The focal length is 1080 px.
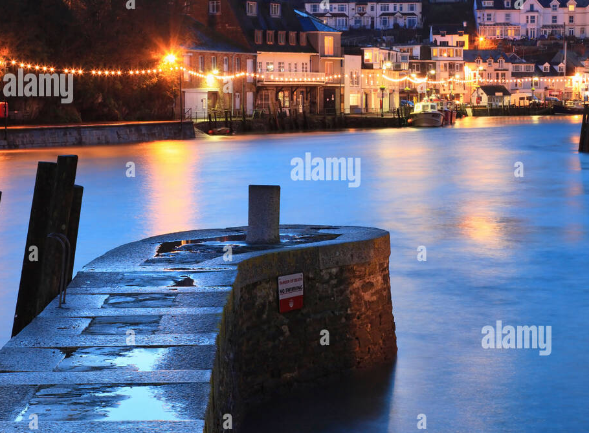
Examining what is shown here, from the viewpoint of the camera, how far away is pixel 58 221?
1021 cm

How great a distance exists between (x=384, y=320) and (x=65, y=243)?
3519 millimetres

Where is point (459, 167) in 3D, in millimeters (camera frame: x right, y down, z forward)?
(6937, -2076, 45262)

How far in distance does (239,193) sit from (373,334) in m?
20.9

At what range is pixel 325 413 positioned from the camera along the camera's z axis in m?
9.94

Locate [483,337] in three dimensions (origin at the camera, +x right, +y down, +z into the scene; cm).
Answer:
(232, 149, 1328)

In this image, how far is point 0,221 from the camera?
2455 cm

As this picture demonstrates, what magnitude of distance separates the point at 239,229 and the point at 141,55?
5223 centimetres

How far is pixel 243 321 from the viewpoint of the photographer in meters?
9.74

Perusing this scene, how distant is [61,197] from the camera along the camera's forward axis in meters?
10.3

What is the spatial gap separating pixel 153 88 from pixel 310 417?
5824 centimetres

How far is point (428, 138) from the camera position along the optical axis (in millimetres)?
71331

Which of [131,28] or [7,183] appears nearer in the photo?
[7,183]

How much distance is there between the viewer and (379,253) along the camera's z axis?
11119 mm

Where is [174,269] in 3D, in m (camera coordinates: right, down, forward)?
(-1.23, 0.54, 11.19)

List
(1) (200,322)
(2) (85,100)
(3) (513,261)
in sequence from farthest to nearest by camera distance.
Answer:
(2) (85,100), (3) (513,261), (1) (200,322)

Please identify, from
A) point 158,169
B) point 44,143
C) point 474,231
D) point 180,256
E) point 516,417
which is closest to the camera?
point 516,417

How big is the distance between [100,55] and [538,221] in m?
40.3

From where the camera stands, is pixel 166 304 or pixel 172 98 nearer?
pixel 166 304

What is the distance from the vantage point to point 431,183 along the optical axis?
36.6 meters

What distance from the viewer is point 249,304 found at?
9.90 meters

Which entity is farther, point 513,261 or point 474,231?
point 474,231

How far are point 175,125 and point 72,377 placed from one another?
183 feet
